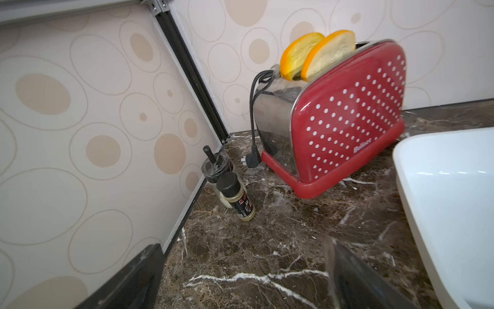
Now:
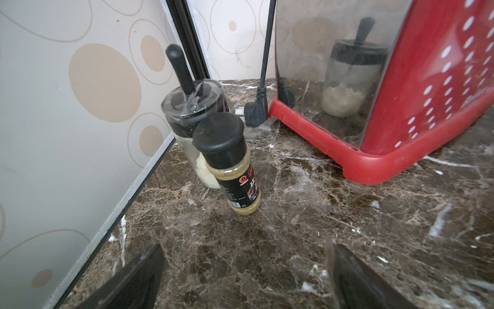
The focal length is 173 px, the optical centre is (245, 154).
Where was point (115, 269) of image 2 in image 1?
[182, 254]
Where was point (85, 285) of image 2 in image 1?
[169, 262]
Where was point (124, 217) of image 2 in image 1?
[183, 228]
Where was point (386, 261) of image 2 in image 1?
[315, 238]
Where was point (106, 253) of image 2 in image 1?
[177, 246]
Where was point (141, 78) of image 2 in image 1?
[185, 144]
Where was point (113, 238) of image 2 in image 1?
[179, 239]
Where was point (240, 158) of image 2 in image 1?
[237, 191]
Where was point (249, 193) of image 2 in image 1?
[246, 208]
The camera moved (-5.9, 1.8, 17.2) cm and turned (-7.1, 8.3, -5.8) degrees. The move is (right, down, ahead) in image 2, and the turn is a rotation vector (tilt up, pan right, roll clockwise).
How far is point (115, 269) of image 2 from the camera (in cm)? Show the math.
Same point in image 1: (182, 254)
Lens distortion: small, but non-square pixels can throw off triangulation
Estimated depth ≈ 18.4 cm
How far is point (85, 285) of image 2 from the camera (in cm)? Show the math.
Same point in image 1: (169, 262)
Lens distortion: small, but non-square pixels can throw off triangulation
Estimated depth ≈ 17.9 cm
